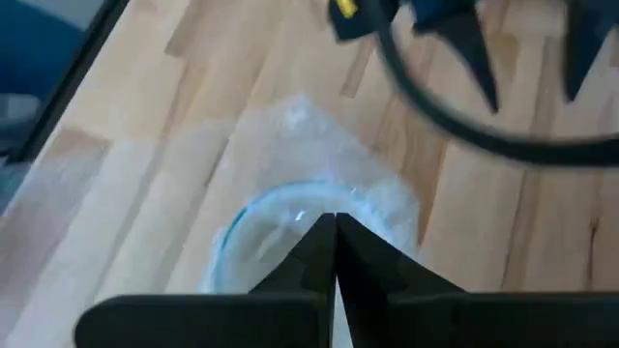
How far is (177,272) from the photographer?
0.239 metres

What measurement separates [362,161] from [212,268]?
5.83 inches

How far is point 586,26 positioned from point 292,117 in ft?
0.634

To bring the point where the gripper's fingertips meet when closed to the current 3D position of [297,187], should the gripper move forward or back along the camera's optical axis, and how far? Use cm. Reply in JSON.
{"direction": "forward", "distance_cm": 15.0}

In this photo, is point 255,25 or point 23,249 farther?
point 255,25

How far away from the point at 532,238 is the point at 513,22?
21.2cm

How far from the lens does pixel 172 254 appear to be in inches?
9.50

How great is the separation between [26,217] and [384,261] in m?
0.291

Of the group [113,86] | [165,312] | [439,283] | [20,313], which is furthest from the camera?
[113,86]

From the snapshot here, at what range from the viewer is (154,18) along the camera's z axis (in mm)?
287

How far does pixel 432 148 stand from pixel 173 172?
0.221 meters

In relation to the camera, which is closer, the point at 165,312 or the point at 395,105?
the point at 165,312

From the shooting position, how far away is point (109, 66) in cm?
27.3

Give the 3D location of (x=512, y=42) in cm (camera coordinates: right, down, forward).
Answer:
(20.0, -13.1, 30.5)

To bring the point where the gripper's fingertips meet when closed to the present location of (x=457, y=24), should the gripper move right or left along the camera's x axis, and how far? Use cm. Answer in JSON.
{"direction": "right", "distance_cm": 6.6}

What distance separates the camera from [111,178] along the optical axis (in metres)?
0.252

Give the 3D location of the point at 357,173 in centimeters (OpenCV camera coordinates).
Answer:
(4.1, -0.1, 26.5)

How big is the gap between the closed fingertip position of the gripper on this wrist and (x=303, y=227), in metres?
0.145

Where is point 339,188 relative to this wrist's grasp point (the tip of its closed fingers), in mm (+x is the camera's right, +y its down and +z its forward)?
(16, -7, 152)

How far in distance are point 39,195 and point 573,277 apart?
43.7cm

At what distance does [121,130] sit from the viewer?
10.28 inches

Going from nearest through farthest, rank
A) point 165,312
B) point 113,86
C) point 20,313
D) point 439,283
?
point 165,312, point 439,283, point 20,313, point 113,86

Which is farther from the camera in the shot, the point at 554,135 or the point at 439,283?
the point at 554,135

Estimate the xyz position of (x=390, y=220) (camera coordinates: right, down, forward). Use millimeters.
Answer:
(67, 38, 258)

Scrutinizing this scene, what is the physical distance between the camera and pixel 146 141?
0.260 metres

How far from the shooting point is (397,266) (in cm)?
6.8

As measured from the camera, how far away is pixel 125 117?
264mm
